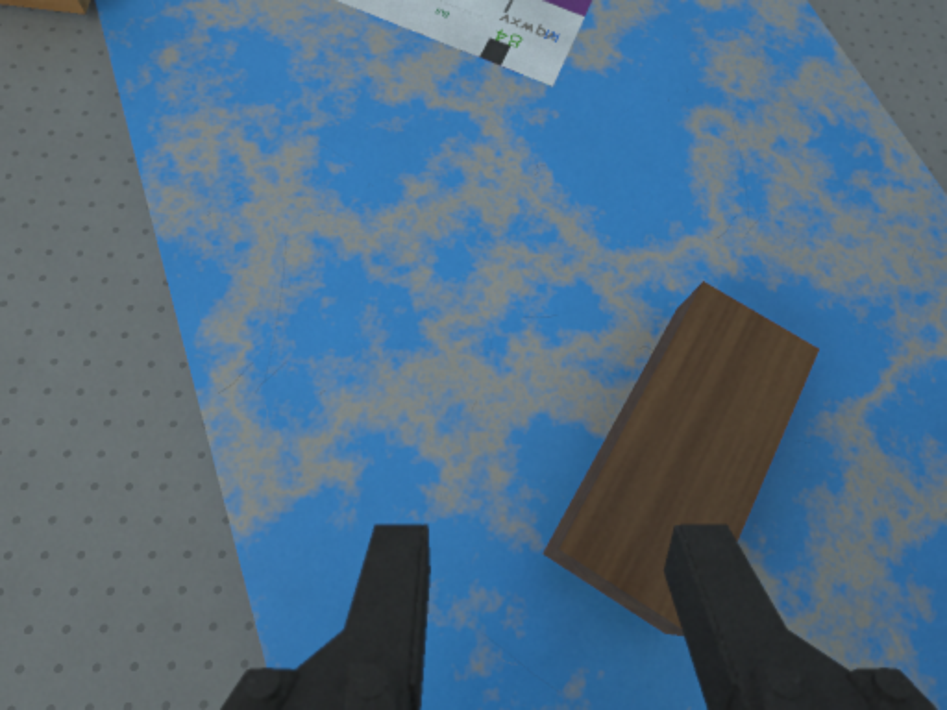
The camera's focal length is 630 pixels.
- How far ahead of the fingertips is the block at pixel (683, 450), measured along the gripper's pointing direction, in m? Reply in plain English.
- The fingertips would come level with the block at pixel (683, 450) after a forward move of 0.047 m.
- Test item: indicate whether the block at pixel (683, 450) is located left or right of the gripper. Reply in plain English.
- The lateral correction needed for the block at pixel (683, 450) is to the right.
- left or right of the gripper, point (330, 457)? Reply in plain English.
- In this image, point (330, 457) sits on the gripper's left.
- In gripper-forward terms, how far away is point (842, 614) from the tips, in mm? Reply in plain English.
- The approach depth from the fingertips to point (842, 614) is about 30 mm.
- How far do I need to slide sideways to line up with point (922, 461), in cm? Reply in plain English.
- The side offset from the fingertips to point (922, 461) works out to 12.6 cm to the right.
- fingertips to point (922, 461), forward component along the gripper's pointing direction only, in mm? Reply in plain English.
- The axial distance from the jaws to point (922, 461) is 67 mm.
